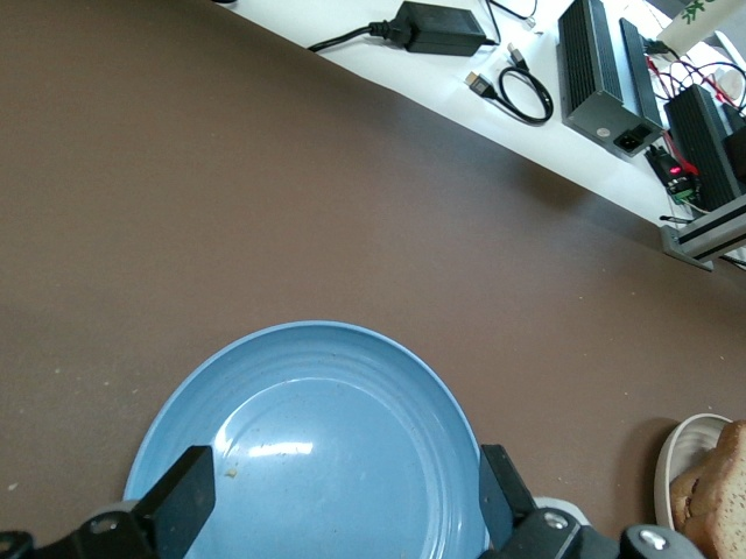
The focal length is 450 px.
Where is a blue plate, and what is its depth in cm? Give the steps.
Pixel: (345, 448)
Edge pixels: (145, 440), (474, 440)
Size in pixels = 474 − 145 = 329 px
True size ≈ 19.0 cm
Distance = focal length × true size / size in pixels = 450 × 19.0 / 329 = 26.0 cm
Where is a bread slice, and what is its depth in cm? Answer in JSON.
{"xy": [713, 524], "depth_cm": 32.6}
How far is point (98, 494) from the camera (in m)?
0.216
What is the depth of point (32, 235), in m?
0.251
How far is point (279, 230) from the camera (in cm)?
32.3
